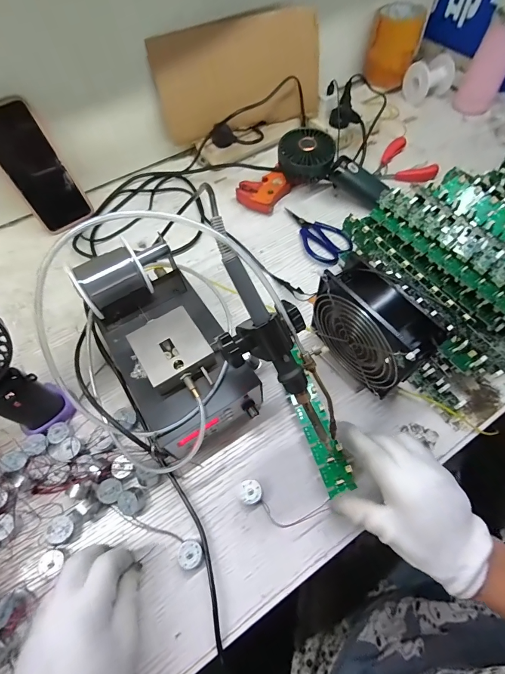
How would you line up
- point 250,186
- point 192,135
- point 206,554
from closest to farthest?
1. point 206,554
2. point 250,186
3. point 192,135

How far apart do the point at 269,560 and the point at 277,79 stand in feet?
2.222

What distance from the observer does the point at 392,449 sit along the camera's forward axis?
309 mm

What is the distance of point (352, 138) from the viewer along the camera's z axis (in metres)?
0.589

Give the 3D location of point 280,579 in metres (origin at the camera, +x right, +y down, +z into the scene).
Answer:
(0.026, 0.226, 0.313)

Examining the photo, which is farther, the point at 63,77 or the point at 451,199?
the point at 63,77

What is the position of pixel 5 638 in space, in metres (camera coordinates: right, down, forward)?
(-0.208, 0.254, 0.284)

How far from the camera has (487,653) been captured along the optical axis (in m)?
0.338

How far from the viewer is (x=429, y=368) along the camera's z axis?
38.5 centimetres

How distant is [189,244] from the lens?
51.5 centimetres

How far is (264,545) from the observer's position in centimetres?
32.6

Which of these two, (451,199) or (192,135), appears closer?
(451,199)

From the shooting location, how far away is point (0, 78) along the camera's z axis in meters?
0.512

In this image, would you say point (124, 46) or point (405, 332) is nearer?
point (405, 332)

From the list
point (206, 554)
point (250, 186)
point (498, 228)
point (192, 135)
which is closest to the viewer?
point (206, 554)

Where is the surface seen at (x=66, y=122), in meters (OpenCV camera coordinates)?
(-0.315, -0.362, 0.568)

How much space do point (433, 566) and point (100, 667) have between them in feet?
0.846

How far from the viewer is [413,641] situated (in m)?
0.350

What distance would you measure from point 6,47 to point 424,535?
2.651ft

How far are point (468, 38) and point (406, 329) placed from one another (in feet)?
2.382

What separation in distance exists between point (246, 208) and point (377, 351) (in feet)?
1.113

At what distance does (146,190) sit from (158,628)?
0.584 meters

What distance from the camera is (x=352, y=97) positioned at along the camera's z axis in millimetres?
634
